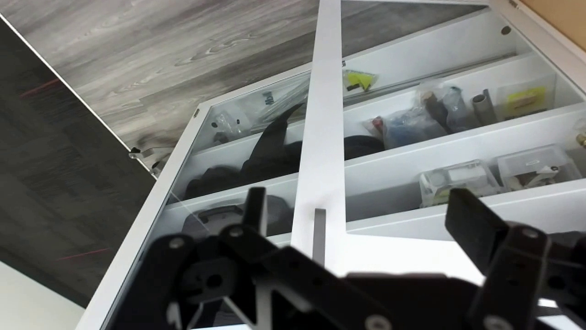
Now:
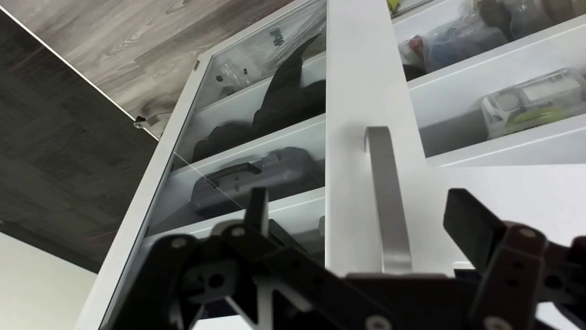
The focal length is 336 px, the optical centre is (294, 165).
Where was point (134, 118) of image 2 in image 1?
[130, 149]
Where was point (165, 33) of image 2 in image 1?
[172, 80]
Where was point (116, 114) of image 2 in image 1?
[113, 144]
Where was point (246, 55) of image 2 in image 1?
[240, 109]
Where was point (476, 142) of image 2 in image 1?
[415, 207]
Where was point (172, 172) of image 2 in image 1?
[166, 206]
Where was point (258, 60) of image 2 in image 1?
[250, 114]
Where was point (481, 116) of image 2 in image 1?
[418, 187]
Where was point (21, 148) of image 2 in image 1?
[12, 165]
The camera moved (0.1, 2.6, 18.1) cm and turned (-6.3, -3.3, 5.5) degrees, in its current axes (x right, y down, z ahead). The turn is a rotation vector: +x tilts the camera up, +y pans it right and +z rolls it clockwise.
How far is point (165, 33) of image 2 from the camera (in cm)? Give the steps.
Match in image 1: (172, 80)
Lens distortion: small
Without the rotation = (172, 80) rotated by (6.3, 3.3, -5.5) degrees = (181, 53)
Shift in y = 53 - 33 = 20 px
Pixels from centre = 53 - 165 = -112 px
Depth = (focal length * move down - pixels from centre * move ahead) / shift = (336 * 2.6 - (-112) * 18.1) / 20 = (873.6 - (-2027.2)) / 20 = 2900.8 / 20 = 145.0 cm
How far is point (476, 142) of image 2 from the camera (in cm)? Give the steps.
Match in image 1: (415, 207)
Lens distortion: small
Without the rotation = (415, 207) rotated by (6.3, 3.3, -5.5) degrees = (438, 158)
Shift in x = 438 - 476 = -38 px
Pixels from centre = 438 - 294 = 144 px
Depth = (focal length * move right - pixels from centre * move ahead) / shift = (336 * 0.1 - 144 * 18.1) / (-38) = (33.6 - 2606.4) / (-38) = -2572.8 / (-38) = 67.7 cm
